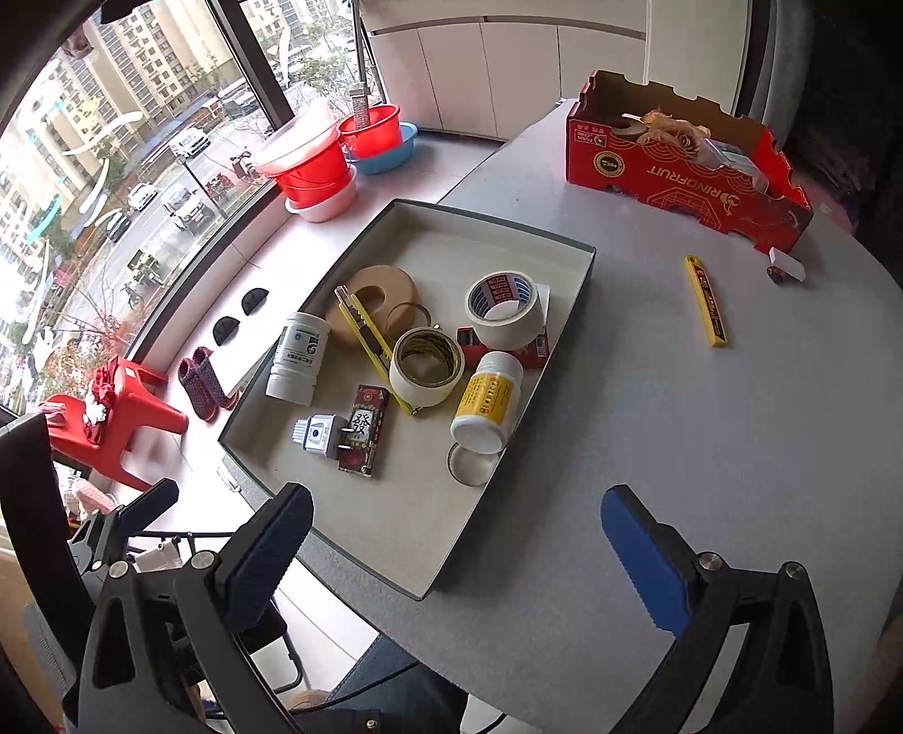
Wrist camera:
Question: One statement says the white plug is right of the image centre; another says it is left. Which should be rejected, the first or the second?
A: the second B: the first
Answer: B

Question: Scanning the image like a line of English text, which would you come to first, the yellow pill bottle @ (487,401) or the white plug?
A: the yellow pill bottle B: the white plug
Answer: B

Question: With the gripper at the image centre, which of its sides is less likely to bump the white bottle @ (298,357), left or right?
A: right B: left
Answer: A

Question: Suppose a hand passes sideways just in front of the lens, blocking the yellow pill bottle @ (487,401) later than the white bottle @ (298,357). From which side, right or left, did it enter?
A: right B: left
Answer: B

